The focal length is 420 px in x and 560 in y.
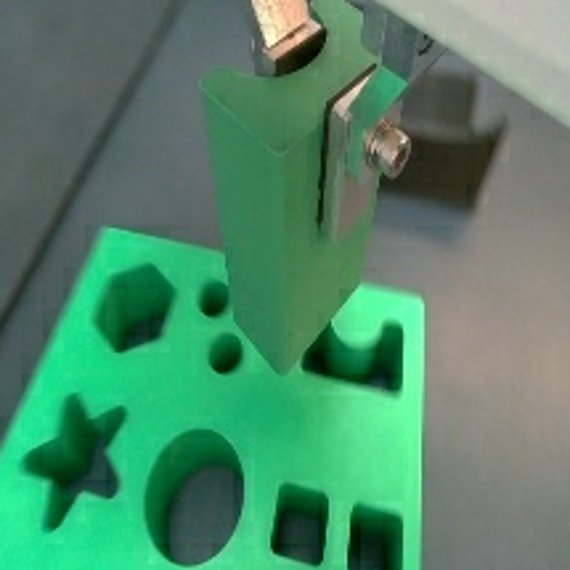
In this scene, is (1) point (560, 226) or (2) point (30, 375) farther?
(1) point (560, 226)

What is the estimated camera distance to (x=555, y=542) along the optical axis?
0.832 feet

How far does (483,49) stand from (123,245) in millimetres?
269

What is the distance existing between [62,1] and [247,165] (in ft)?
1.205

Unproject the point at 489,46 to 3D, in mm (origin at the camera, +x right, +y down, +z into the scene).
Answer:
(32, -28, 64)

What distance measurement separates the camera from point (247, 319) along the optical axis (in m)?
0.188

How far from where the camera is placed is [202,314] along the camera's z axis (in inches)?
10.54

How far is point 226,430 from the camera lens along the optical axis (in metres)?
0.235

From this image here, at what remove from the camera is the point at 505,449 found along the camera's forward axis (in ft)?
0.913

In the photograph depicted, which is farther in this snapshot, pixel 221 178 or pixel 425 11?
pixel 221 178

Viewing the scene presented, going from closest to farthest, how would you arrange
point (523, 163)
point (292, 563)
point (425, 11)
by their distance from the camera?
point (425, 11) → point (292, 563) → point (523, 163)

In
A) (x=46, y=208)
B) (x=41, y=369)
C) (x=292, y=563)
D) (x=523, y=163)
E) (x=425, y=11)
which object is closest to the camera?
(x=425, y=11)

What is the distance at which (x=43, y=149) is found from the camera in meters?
0.361

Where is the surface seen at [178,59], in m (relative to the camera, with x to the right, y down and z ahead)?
(-0.123, -0.196, 0.474)

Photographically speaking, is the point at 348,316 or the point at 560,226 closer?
the point at 348,316

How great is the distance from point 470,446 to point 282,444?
0.447 ft

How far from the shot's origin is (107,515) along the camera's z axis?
0.214 m

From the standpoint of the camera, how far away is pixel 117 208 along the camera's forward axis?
14.68 inches

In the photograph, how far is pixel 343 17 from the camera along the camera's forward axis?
14.2 centimetres

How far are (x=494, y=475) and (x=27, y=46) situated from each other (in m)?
0.443

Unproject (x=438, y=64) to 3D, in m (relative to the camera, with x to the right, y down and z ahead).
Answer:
(0.177, -0.190, 0.468)

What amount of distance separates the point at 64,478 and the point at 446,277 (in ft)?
0.973

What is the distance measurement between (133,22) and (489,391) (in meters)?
0.460
